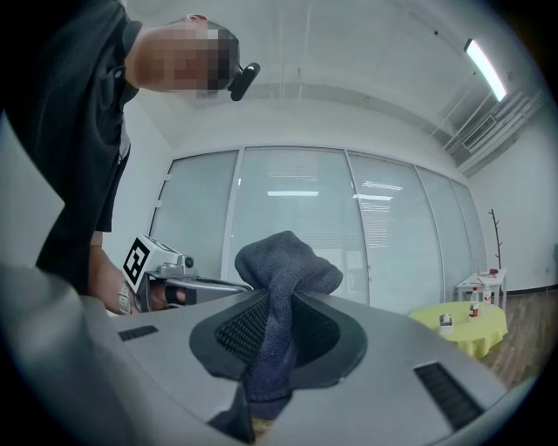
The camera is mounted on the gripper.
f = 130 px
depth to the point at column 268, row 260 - 10.7 centimeters
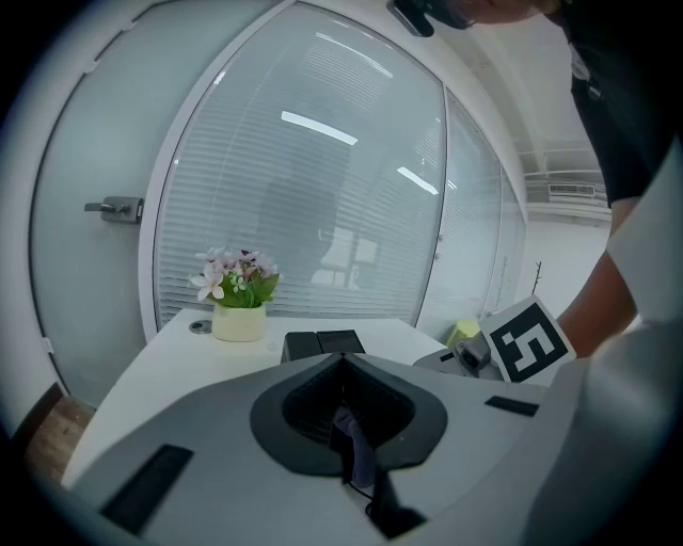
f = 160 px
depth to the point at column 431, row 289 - 77.4 centimeters
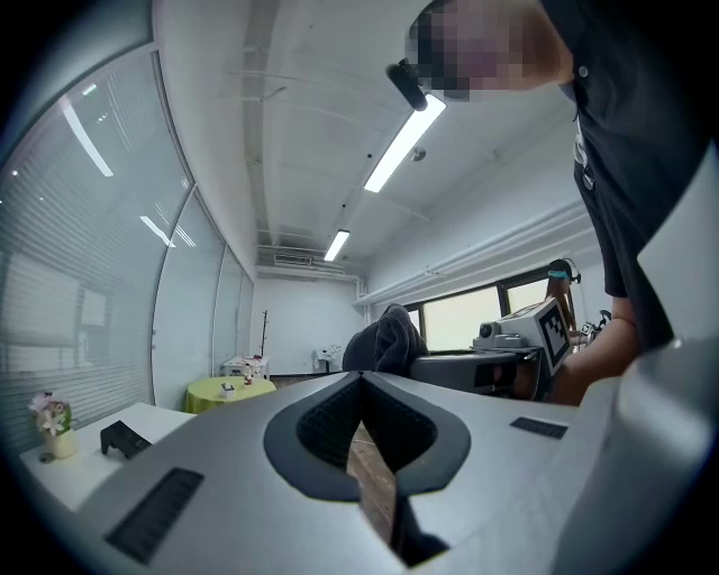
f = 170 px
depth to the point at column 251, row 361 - 221.2 centimeters
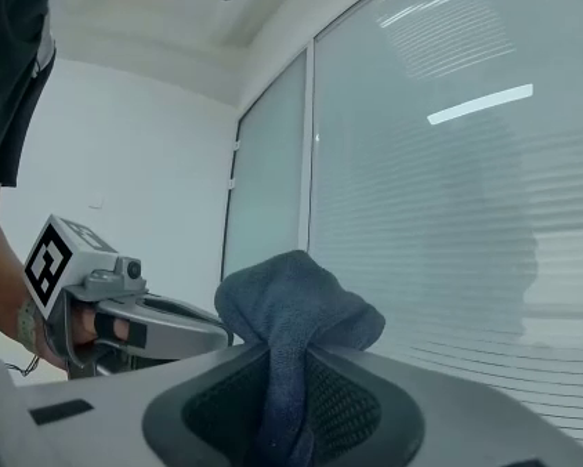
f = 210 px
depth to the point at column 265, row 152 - 111.6 centimeters
